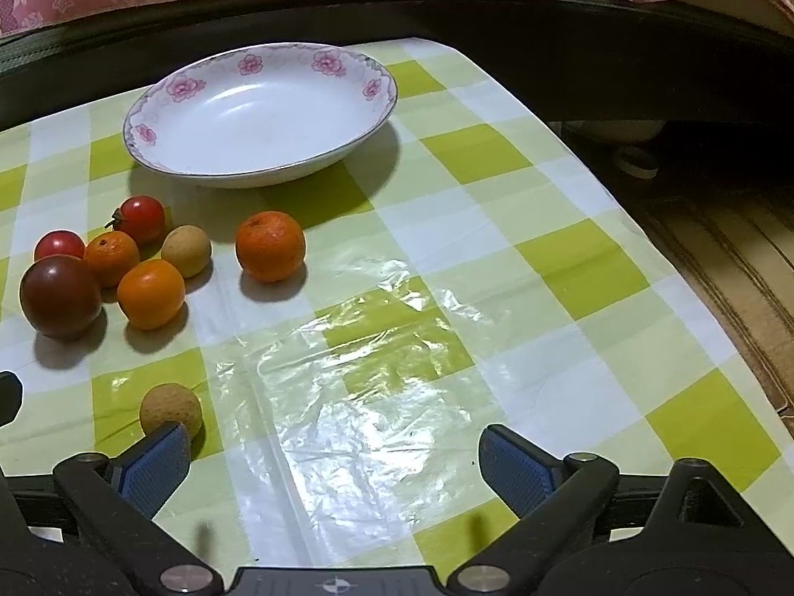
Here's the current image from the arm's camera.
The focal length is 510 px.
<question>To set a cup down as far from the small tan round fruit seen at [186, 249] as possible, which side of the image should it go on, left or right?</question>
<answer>Right</answer>
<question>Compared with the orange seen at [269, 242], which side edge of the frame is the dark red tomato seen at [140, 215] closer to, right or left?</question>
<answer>Left</answer>
